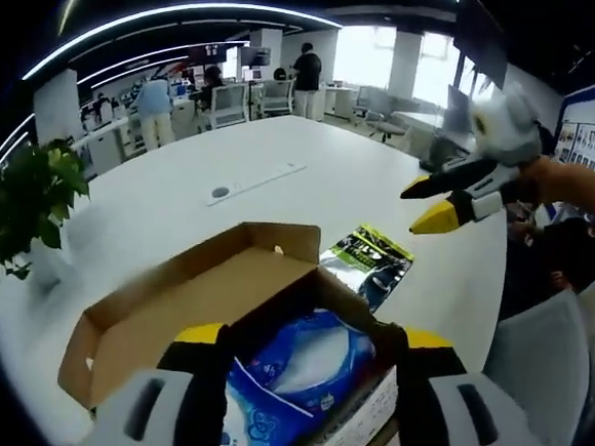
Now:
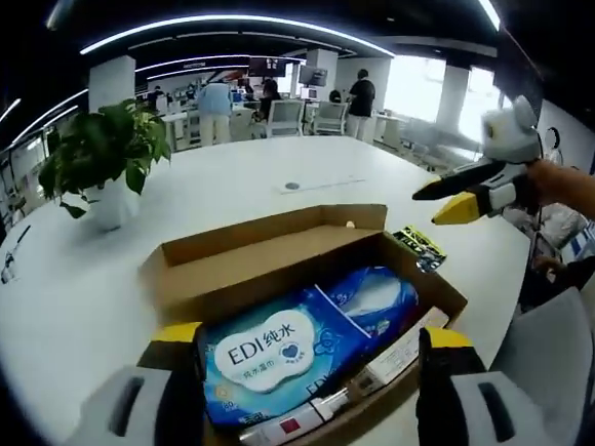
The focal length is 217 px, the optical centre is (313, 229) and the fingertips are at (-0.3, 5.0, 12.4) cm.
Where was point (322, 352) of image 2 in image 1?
[258, 437]
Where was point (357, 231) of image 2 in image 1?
[285, 264]
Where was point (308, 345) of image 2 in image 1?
[240, 431]
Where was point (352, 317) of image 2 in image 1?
[286, 395]
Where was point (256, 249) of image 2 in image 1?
[179, 296]
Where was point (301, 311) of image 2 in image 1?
[224, 389]
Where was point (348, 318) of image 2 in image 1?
[280, 399]
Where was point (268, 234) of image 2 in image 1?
[190, 273]
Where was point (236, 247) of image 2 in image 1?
[159, 296]
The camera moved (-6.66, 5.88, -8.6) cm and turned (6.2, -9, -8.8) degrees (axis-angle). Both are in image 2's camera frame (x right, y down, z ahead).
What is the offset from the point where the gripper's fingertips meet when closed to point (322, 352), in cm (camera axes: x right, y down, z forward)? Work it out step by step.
Match in image 1: (258, 437)
Lens distortion: too large to triangulate
Depth by eye ~ 18.9 cm
Right of the camera ~ 0.9 cm
Down from the camera ~ 12.1 cm
From the fingertips = (right, down, depth) - fingertips = (0.9, 12.1, 18.9) - (-0.3, 5.0, 12.4) = (1.2, 7.1, 6.5) cm
Between the fingers? no
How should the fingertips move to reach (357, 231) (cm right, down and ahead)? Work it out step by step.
Match in image 1: (285, 264)
Lens distortion: small
Corrected for the turn = (285, 264) rotated by (-6.2, 9, 8.8) degrees = (312, 286)
Parallax in y = 286 - 231 = 55 px
Pixels from centre = 286 - 229 = 57 px
Depth = (focal length * move down - pixels from centre * move ahead) / parallax = (217 * 5.88 - 57 * (-8.6)) / 55 = (1275.96 - (-490.2)) / 55 = 1766.16 / 55 = 32.1 cm
Right of the camera = (x - centre x) * depth / focal length = (357 - 313) * 32.1 / 217 = 6.5 cm
Down from the camera = (y - centre y) * depth / focal length = (231 - 229) * 32.1 / 217 = 0.3 cm
From the fingertips = (right, down, depth) - fingertips = (6.5, 0.3, 32.1) - (-0.3, 5.0, 12.4) = (6.8, -4.7, 19.7) cm
Between the fingers? no
